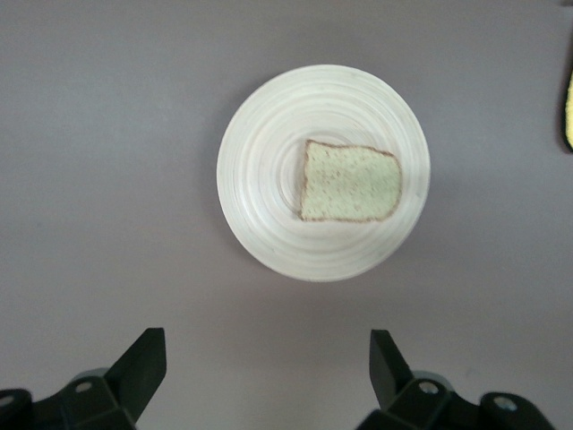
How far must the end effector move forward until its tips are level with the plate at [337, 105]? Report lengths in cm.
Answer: 34.0 centimetres.
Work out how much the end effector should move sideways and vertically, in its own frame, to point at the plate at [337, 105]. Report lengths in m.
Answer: Right by 0.077 metres, then up by 0.193 metres.
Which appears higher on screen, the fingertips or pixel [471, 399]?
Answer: The fingertips.
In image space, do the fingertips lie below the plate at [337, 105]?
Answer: Yes.
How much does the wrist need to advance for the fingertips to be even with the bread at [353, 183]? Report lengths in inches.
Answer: 13.6 inches.
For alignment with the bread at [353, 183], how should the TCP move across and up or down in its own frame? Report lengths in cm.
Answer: Right by 10.1 centimetres, then up by 8.4 centimetres.
